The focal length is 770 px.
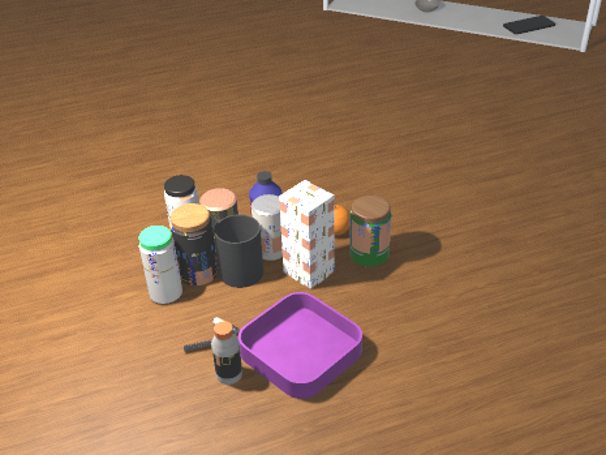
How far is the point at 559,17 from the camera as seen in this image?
2.409 meters

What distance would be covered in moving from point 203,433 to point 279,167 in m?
0.753

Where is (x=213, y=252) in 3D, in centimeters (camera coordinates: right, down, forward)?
(-17.2, 4.7, 147.5)

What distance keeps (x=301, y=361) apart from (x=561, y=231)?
0.637 m

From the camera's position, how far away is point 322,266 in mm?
1481

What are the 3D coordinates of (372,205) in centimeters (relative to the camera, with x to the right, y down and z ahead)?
(13.2, -4.2, 148.2)

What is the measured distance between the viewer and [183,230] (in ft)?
4.639

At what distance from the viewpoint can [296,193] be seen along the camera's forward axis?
4.631 feet

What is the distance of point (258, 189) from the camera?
1.555m

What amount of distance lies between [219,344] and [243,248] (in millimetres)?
235

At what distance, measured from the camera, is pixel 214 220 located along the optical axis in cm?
153.0

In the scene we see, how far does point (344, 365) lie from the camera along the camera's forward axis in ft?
4.323

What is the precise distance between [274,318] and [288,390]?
17.3cm

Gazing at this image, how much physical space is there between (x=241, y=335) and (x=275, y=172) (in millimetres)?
547

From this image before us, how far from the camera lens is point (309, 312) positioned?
1434mm

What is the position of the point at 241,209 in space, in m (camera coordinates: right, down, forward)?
(-0.134, -0.040, 1.691)

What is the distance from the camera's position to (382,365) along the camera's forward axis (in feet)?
4.371
